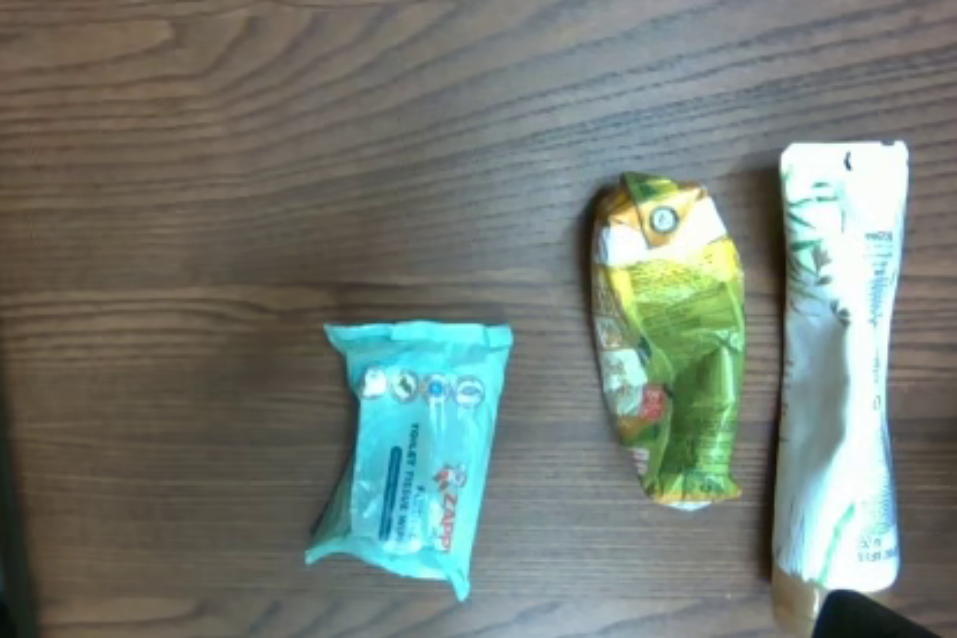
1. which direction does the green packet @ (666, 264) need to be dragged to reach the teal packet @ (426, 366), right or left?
left
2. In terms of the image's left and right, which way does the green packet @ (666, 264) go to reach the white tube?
right
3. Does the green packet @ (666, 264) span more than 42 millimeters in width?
yes
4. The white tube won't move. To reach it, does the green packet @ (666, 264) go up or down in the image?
down
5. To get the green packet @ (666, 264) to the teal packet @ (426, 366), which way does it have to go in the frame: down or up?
down
